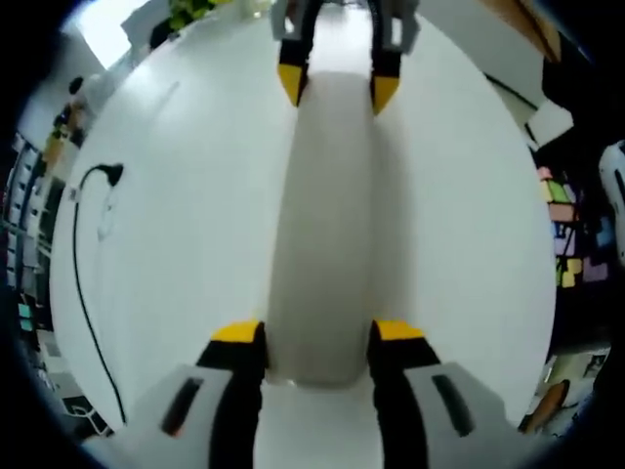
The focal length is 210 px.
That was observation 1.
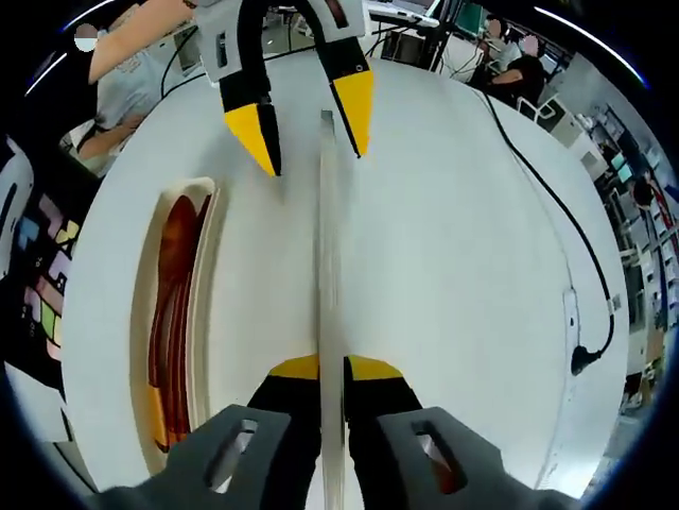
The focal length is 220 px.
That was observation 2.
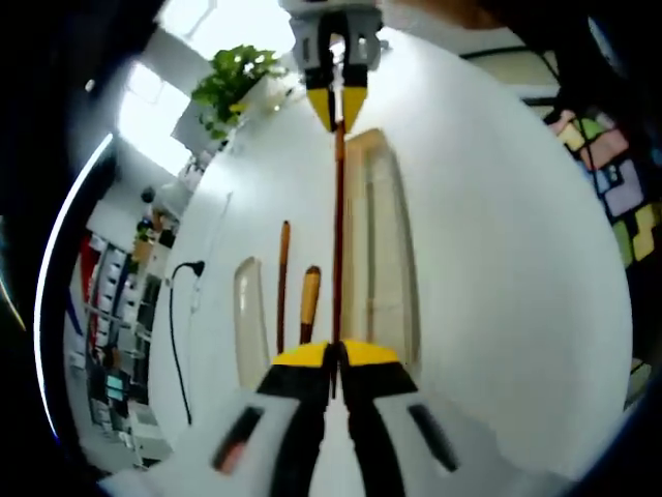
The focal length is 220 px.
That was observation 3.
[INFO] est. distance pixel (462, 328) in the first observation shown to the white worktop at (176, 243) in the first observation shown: 243 mm
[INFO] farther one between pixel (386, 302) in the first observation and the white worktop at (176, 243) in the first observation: the white worktop at (176, 243) in the first observation
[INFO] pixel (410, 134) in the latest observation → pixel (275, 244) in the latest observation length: 206 mm
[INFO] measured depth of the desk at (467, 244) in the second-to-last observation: 158 mm
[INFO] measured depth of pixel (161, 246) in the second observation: 124 mm
